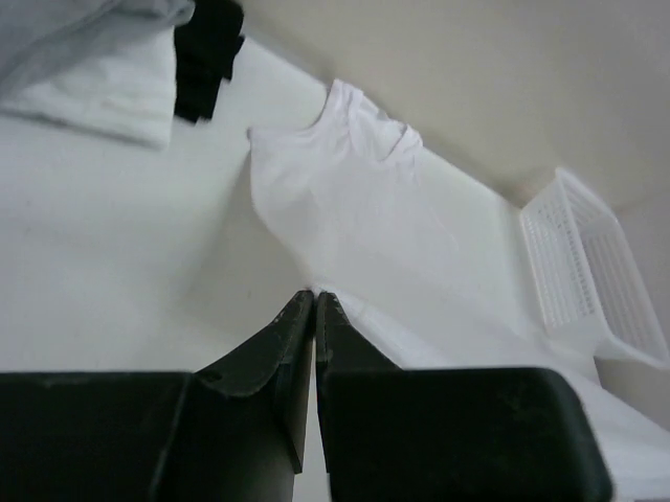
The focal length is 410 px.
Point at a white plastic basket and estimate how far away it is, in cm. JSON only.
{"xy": [599, 313], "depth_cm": 60.6}
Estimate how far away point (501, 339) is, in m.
0.611
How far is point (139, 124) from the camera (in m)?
0.372
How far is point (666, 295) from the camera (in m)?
0.757
